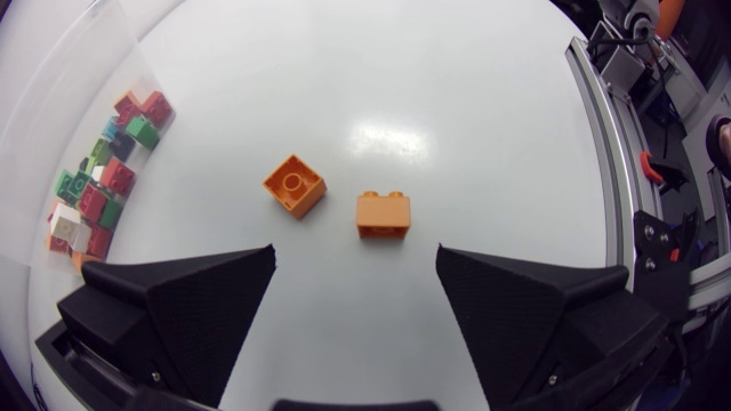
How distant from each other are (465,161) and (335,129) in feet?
0.368

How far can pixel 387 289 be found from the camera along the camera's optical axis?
0.162m

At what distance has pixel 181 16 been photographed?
406mm

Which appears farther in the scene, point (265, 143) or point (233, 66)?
point (233, 66)

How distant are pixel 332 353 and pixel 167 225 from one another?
7.11 inches

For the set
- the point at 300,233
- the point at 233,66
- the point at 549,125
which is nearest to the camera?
the point at 300,233

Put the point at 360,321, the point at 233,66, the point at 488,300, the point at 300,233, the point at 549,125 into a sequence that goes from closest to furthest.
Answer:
the point at 488,300
the point at 360,321
the point at 300,233
the point at 549,125
the point at 233,66

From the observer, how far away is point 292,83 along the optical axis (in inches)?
9.71

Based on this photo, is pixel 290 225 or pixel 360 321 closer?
pixel 360 321

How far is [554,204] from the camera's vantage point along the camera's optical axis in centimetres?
17.3

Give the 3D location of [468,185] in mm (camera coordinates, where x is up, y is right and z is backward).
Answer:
(1, 88, -187)

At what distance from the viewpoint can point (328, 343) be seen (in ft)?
0.488

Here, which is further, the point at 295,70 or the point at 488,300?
the point at 295,70

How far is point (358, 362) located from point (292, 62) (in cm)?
29.2

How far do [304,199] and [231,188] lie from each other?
0.254ft

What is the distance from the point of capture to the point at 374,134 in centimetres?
21.2

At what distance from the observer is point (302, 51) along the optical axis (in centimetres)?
27.0

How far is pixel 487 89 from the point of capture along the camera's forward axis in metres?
0.228

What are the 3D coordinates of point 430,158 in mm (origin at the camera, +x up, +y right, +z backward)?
(22, 60, -199)

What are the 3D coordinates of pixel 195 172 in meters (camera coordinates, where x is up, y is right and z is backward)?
(0.012, -0.150, -0.211)

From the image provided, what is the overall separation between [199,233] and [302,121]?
0.437 ft

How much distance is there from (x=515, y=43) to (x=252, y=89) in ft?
1.120

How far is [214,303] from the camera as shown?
0.066m
